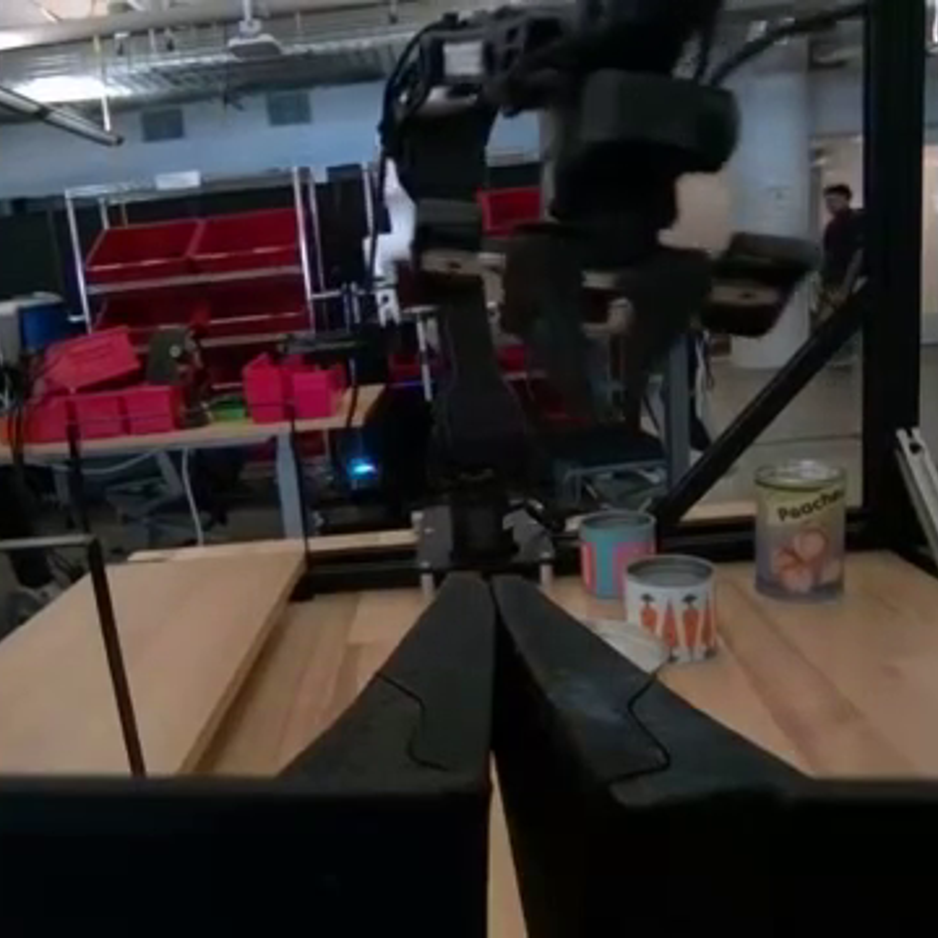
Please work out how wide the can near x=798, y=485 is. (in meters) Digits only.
0.063

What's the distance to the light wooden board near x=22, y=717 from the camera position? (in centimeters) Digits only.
49.6

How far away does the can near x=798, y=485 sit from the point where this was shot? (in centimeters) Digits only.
64.8

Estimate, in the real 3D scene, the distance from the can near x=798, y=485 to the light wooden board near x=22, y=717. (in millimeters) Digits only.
564

